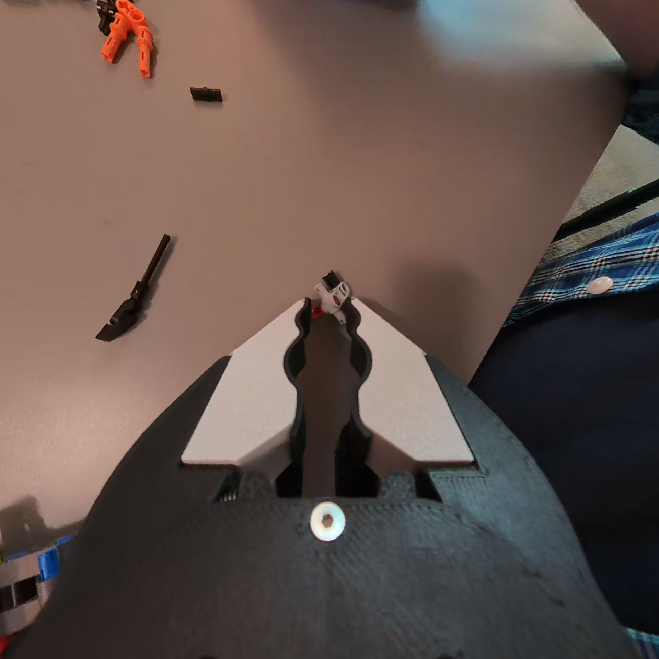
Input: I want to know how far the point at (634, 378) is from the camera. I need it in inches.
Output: 4.6 inches
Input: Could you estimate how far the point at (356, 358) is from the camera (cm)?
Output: 10.9 centimetres
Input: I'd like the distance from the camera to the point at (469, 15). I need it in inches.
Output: 8.2 inches
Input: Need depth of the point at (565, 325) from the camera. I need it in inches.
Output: 6.0 inches
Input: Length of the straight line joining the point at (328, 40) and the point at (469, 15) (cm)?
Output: 11.9 centimetres
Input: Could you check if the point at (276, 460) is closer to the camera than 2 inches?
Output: no
